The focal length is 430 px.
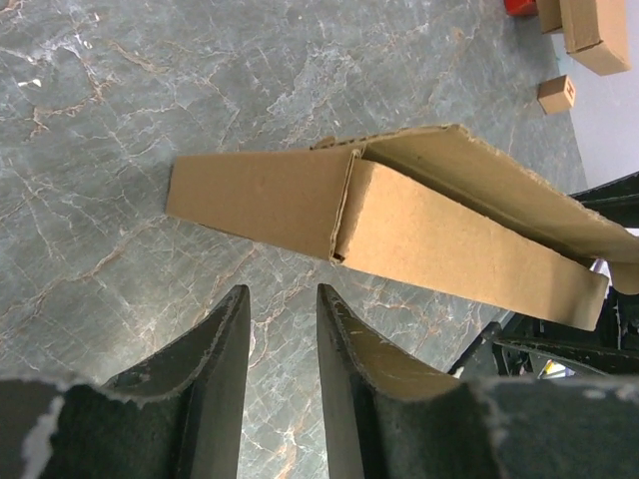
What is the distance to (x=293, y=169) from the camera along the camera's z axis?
137 mm

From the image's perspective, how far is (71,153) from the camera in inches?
7.37

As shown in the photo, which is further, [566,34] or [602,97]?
[602,97]

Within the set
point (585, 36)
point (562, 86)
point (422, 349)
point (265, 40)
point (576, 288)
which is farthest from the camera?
point (562, 86)

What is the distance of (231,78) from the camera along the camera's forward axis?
9.79 inches

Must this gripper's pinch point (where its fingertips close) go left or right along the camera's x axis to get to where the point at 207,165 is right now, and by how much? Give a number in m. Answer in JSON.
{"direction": "left", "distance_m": 0.036}

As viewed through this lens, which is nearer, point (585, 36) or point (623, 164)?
point (585, 36)

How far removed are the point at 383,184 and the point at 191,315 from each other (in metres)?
0.142

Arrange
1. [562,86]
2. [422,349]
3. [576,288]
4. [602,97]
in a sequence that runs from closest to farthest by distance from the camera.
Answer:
[576,288] < [422,349] < [562,86] < [602,97]

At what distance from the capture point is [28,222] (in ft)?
0.569

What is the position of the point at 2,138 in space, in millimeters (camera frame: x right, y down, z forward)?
(-133, -42, 170)

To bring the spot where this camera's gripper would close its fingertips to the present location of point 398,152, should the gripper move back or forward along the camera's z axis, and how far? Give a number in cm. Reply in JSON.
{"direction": "back", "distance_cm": 2.5}

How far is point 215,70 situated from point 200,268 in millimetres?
114

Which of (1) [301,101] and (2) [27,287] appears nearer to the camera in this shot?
(2) [27,287]

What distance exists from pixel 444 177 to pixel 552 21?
0.473m

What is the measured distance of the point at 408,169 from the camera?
13.6 centimetres

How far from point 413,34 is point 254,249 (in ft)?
0.839

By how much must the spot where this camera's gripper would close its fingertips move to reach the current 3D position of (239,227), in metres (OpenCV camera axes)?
(-0.016, -0.024, 0.008)

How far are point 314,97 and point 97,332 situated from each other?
0.653ft

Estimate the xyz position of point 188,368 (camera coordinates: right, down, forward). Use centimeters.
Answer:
(-2.5, 2.4, 7.9)

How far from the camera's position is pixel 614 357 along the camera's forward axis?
19.6 cm

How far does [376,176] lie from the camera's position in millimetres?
117

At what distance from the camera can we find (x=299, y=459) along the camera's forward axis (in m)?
0.260

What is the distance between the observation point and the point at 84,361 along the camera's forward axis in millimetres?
184

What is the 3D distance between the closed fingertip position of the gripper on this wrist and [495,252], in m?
0.079

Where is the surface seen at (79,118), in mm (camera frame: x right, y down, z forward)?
(-111, -56, 190)

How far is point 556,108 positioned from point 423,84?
0.268m
